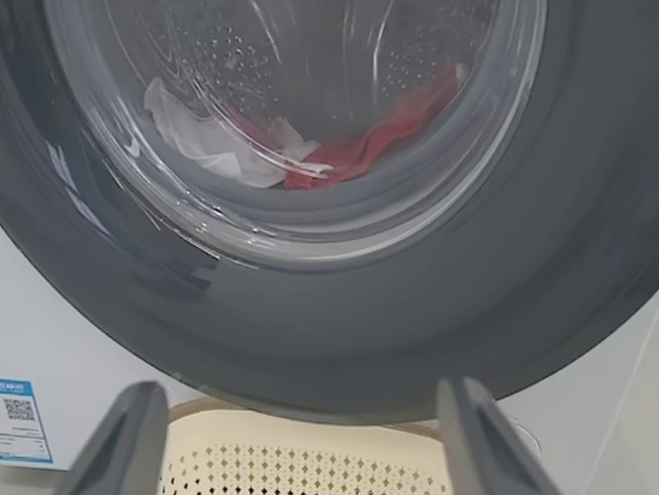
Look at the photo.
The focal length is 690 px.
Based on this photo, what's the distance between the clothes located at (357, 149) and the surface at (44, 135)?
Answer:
8.6 inches
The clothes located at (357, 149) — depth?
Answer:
20.7 inches
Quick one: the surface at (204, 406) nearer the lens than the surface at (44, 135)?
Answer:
no
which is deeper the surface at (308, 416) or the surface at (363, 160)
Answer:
the surface at (363, 160)
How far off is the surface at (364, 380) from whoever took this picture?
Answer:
17.6 inches
